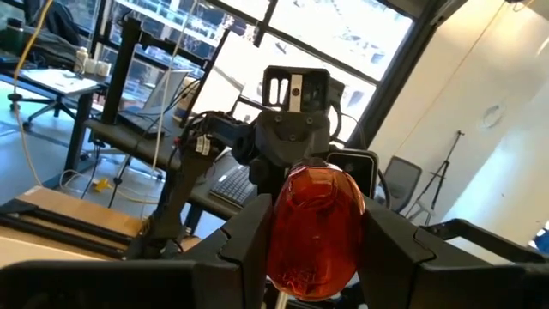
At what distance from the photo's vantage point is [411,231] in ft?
0.232

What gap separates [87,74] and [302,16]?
96.03 inches

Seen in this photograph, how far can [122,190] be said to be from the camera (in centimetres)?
240.4

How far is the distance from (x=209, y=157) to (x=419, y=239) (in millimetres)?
577

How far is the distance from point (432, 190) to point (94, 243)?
3.685m

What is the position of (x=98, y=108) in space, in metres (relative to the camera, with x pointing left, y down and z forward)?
(1.441, -0.392, 2.216)

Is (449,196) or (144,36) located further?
(449,196)

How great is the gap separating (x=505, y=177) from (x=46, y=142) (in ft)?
14.731

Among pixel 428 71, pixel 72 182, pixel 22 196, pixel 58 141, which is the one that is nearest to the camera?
pixel 22 196

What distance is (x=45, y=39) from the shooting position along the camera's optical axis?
1.954 m

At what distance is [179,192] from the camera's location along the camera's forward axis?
66.3 centimetres

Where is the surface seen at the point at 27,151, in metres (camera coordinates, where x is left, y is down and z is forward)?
(2.092, -0.048, 2.296)

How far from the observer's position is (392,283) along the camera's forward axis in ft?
0.218

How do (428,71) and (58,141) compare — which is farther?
(428,71)

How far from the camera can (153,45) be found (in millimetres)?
1027

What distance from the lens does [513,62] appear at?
9.751 feet

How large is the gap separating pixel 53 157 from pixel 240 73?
2.225 m

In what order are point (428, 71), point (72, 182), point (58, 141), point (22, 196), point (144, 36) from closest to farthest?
point (22, 196), point (144, 36), point (72, 182), point (58, 141), point (428, 71)

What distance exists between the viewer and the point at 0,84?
9.835 ft

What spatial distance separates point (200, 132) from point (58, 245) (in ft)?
1.653

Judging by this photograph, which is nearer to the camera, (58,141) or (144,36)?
(144,36)

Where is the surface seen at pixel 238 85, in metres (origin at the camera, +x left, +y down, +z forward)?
(0.155, -0.291, 1.127)

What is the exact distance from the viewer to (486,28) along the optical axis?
2906mm
